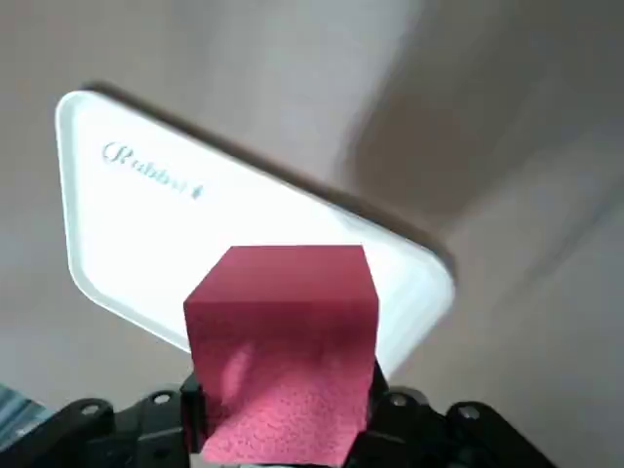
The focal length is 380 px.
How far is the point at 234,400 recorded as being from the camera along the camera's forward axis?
0.391 feet

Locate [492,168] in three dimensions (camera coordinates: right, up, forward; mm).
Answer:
(100, 40, 210)

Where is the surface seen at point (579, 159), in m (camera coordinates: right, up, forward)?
(0.139, 0.042, 0.195)

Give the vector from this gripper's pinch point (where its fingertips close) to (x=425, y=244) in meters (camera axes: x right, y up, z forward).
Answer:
(0.081, 0.048, 0.091)

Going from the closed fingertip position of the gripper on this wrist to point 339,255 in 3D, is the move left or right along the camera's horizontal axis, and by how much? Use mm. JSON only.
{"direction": "right", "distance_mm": 18}

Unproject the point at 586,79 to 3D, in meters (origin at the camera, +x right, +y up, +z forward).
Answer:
(0.129, 0.076, 0.177)

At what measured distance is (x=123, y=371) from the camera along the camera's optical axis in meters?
0.453

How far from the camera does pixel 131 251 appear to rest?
0.331m

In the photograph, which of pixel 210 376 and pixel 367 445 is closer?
pixel 367 445

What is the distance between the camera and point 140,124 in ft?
0.852

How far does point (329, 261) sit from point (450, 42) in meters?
0.131

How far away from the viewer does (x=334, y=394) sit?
118 mm

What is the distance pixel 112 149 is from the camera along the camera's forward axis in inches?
10.93

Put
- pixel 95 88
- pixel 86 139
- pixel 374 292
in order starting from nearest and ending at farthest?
pixel 374 292 < pixel 95 88 < pixel 86 139

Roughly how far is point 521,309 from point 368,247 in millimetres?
110

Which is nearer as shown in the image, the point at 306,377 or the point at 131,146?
the point at 306,377

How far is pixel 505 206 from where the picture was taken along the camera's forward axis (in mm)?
219

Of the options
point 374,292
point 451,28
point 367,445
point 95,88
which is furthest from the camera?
point 95,88

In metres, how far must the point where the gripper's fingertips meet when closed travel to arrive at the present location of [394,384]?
0.201

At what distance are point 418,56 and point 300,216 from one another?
0.122m

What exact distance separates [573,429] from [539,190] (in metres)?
0.210

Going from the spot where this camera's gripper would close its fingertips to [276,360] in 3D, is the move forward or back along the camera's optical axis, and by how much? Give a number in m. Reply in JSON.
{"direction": "back", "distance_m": 0.042}

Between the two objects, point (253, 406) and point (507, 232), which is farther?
point (507, 232)

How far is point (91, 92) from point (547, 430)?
428 millimetres

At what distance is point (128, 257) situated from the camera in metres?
0.337

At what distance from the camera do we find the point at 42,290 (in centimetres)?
41.0

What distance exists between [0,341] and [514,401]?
2.025 feet
